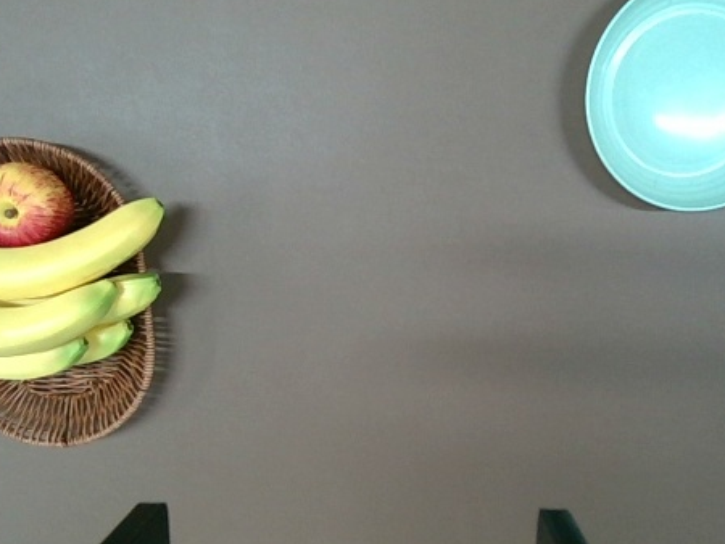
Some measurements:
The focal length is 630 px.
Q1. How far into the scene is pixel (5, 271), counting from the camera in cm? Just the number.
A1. 49.8

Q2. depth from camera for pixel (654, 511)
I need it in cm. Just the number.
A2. 60.3

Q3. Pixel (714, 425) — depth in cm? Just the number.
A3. 58.7

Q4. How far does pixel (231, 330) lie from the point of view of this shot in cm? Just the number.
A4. 59.4

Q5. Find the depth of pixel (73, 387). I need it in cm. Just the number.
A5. 59.9

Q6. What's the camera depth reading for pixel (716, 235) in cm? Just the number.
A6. 56.0

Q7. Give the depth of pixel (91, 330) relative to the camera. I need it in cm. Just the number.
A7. 53.3

